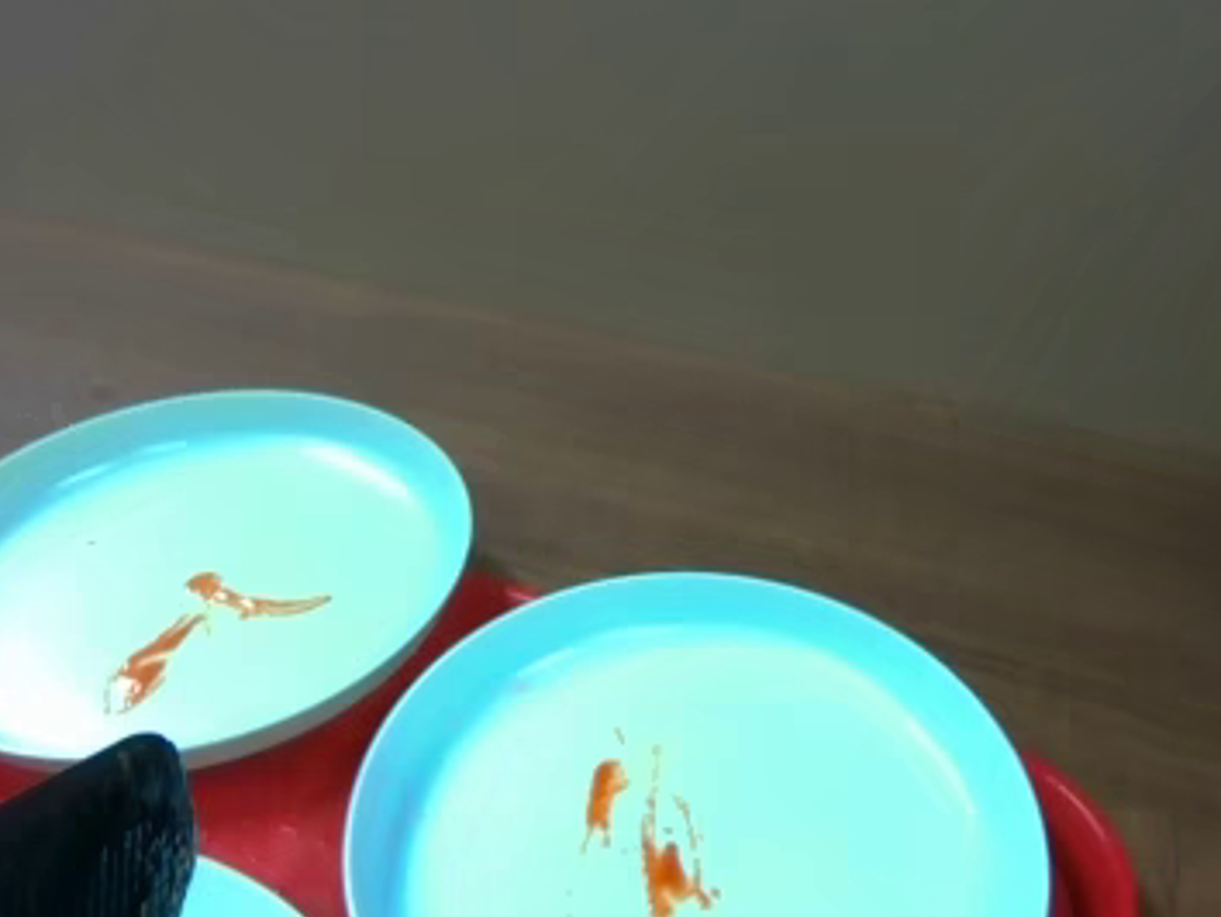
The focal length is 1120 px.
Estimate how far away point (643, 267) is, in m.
0.642
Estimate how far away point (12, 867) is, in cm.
7.2
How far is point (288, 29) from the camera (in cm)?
63.7
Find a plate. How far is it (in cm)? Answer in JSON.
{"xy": [695, 801], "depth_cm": 31.9}
